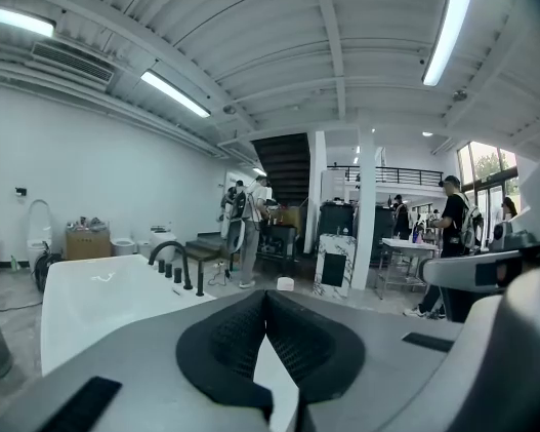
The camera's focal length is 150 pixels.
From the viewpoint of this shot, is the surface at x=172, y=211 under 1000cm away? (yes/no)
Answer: Yes
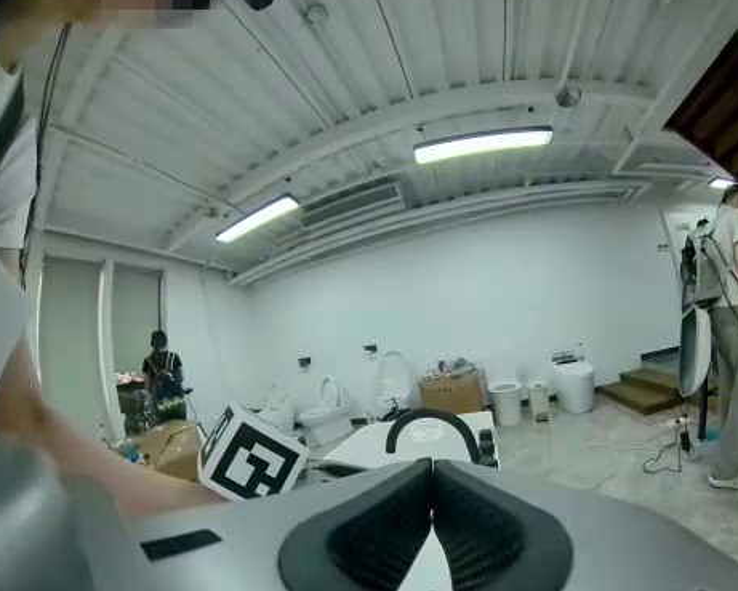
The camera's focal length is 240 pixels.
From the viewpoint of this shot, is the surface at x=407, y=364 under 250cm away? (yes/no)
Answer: No
